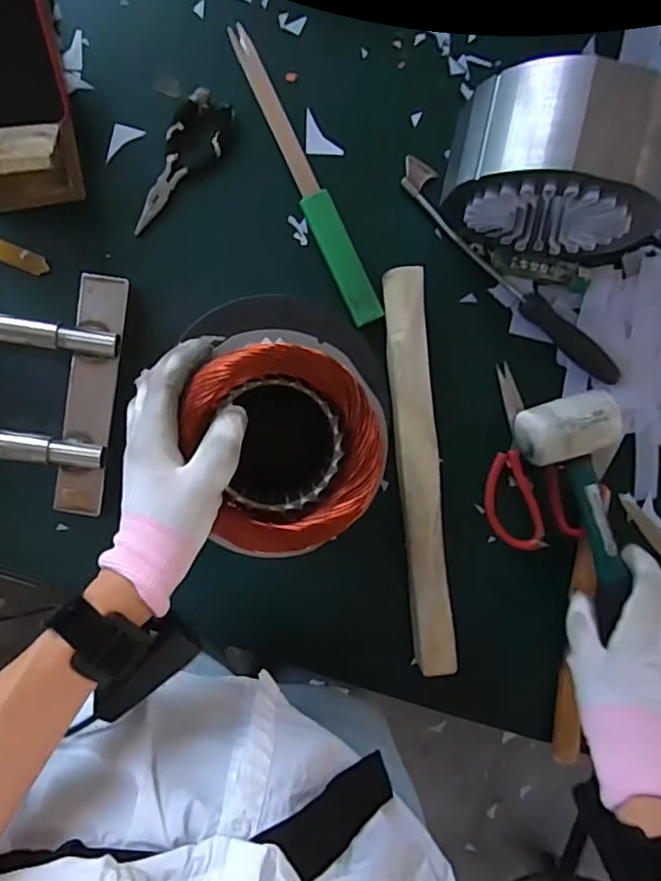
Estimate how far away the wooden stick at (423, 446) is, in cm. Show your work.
Edge pixels: (400, 266), (436, 676)
Actual size parallel to the image plane ≈ 34.7 cm
Apparent size = sqrt((436 - 400)^2 + (676 - 266)^2) = 412 px
Focal length ≈ 570 px
Distance from the camera = focal length * actual size / apparent size = 570 * 34.7 / 412 = 48.0 cm
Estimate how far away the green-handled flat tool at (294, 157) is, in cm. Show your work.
Edge pixels: (233, 24), (371, 323)
Actual size parallel to the image plane ≈ 27.7 cm
Apparent size = sqrt((371 - 233)^2 + (323 - 24)^2) = 329 px
Distance from the camera = focal length * actual size / apparent size = 570 * 27.7 / 329 = 48.0 cm
